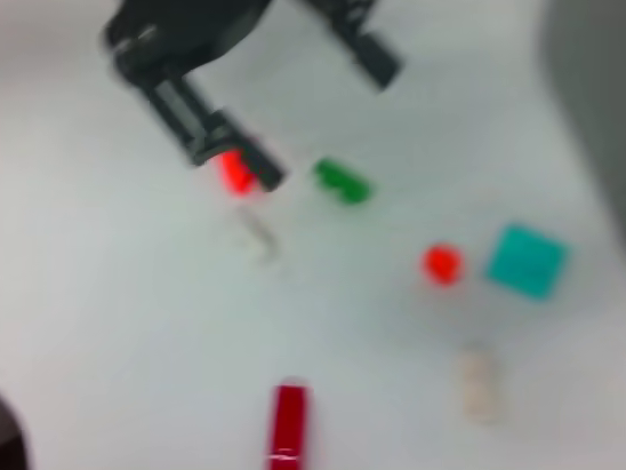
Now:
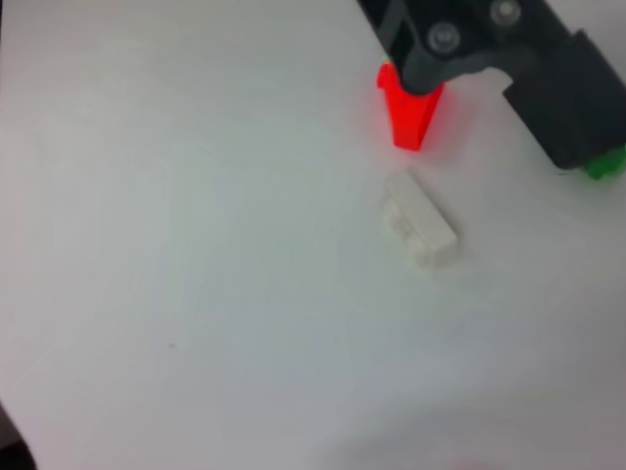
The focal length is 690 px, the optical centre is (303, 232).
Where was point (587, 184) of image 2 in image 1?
[348, 208]
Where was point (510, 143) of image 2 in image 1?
[303, 186]
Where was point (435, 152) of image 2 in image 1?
[259, 195]
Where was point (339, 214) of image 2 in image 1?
[200, 240]
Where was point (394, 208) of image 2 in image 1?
[233, 234]
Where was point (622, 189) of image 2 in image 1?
[368, 209]
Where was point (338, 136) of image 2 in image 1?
[197, 190]
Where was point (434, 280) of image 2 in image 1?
[260, 276]
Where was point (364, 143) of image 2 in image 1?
[214, 193]
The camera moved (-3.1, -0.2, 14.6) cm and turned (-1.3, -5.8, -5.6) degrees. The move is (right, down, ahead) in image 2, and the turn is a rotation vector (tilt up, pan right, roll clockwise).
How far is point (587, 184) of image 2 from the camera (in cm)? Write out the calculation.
Same point in image 1: (348, 208)
Lens distortion: small
Without the rotation = (348, 208) rotated by (1.3, 5.8, 5.6) degrees = (422, 200)
Shift in x = 422 - 587 = -165 px
Pixels from centre = 422 - 303 = 119 px
Depth = (focal length * move right - pixels from centre * move ahead) / shift = (690 * (-3.1) - 119 * 14.6) / (-165) = (-2139 - 1737.4) / (-165) = -3876.4 / (-165) = 23.5 cm
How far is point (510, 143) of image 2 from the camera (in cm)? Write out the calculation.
Same point in image 1: (303, 186)
Lens distortion: small
Without the rotation = (303, 186) rotated by (1.3, 5.8, 5.6) degrees = (378, 174)
Shift in x = 378 - 510 = -132 px
Pixels from centre = 378 - 303 = 75 px
Depth = (focal length * move right - pixels from centre * move ahead) / shift = (690 * (-3.1) - 75 * 14.6) / (-132) = (-2139 - 1095) / (-132) = -3234 / (-132) = 24.5 cm
